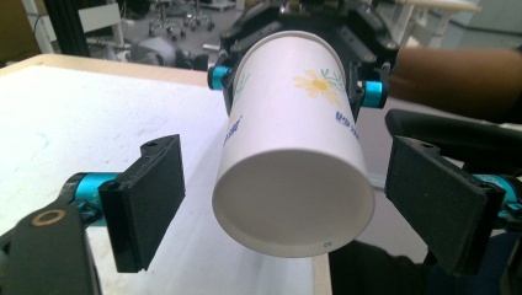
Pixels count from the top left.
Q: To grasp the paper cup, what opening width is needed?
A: It's about 4.9 cm across.
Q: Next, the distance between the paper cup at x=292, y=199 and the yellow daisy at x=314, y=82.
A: About 4.8 cm apart.
